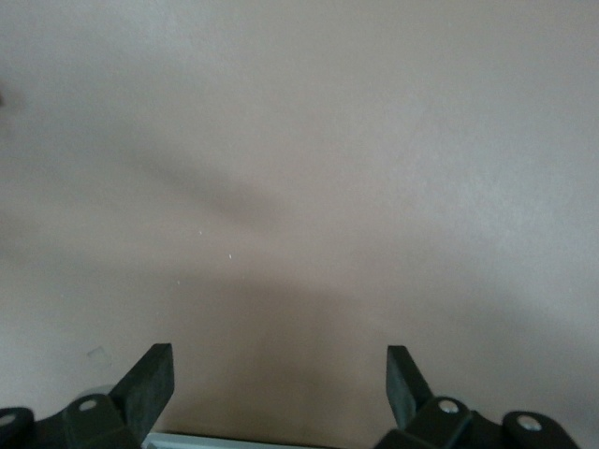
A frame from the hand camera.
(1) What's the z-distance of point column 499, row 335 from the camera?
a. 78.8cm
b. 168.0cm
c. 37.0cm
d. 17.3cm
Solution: c
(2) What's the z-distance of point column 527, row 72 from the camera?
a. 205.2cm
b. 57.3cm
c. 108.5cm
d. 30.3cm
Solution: d
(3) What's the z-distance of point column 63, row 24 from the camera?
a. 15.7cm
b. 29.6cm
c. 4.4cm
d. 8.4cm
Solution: b
